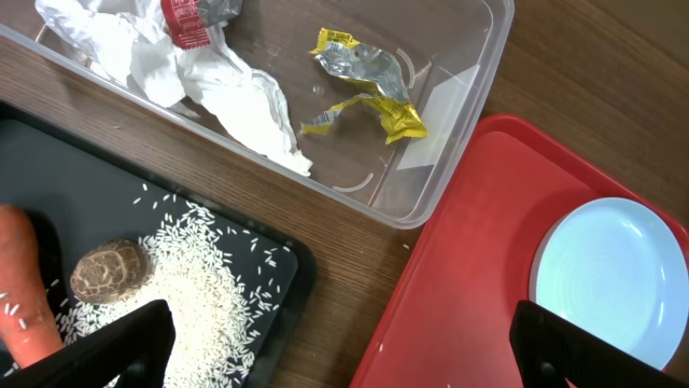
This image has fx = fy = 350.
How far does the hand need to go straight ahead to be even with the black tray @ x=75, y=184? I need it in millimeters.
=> About 164 mm.
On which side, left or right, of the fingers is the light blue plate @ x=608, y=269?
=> From what I can see, right.
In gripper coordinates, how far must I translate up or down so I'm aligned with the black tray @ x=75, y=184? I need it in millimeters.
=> The gripper should go 35 mm down.
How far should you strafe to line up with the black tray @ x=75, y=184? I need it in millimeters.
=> I'd say 201 mm left.
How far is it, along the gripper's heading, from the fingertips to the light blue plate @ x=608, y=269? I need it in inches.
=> 8.5 in forward.
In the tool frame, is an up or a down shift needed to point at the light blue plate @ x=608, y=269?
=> It's down in the gripper's frame.
